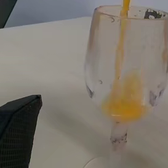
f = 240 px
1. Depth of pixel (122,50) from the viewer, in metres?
0.184 m
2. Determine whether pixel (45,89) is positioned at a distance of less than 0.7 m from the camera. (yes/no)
yes
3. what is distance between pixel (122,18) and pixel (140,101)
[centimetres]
7.3 cm
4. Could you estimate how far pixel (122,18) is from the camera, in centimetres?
17.4 cm
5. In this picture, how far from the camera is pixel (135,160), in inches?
11.3 in
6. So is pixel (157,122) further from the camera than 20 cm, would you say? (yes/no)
yes
